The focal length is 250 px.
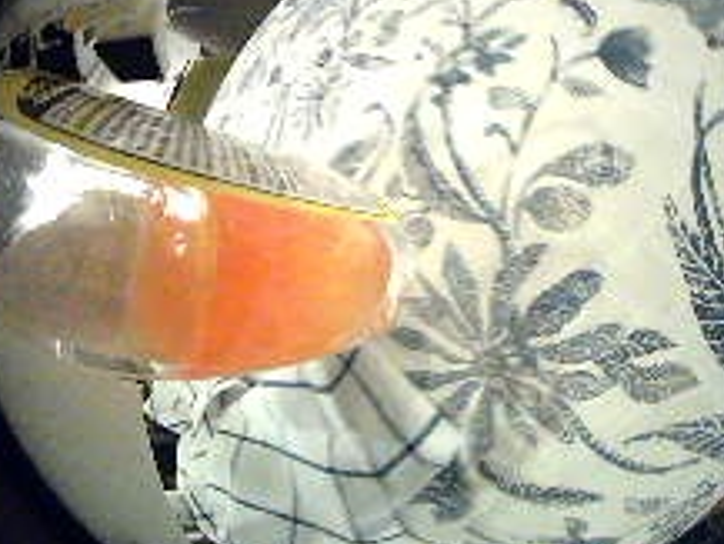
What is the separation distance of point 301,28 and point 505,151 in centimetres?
33.8

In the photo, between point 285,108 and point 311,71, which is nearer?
point 311,71

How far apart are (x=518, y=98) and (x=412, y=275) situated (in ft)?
0.33

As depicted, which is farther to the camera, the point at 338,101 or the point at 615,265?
the point at 338,101

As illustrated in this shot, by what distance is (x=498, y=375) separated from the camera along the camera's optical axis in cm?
9.5

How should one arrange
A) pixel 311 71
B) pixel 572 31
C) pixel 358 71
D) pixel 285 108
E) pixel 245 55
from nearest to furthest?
1. pixel 572 31
2. pixel 358 71
3. pixel 311 71
4. pixel 285 108
5. pixel 245 55

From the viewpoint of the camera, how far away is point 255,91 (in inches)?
11.59

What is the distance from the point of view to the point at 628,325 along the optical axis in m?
0.06

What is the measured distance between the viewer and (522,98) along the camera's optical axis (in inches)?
3.15

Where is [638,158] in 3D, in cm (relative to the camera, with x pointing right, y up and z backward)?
(10.4, 3.6, -5.1)

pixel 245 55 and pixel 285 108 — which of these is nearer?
pixel 285 108

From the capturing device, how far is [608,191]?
0.204 feet

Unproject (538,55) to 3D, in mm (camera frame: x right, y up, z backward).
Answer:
(82, 100, -70)

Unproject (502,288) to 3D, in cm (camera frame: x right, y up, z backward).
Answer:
(5.6, -0.9, -9.4)

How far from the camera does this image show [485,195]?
9.6 centimetres

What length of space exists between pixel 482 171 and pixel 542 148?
1.13 inches

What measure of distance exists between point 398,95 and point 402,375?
158 mm

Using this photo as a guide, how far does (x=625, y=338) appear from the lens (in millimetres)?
61

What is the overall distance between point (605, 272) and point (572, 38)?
0.11 metres

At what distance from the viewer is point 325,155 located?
17.0cm

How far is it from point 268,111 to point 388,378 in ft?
0.95

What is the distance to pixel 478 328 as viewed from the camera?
0.10 meters

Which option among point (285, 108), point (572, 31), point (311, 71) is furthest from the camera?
point (285, 108)
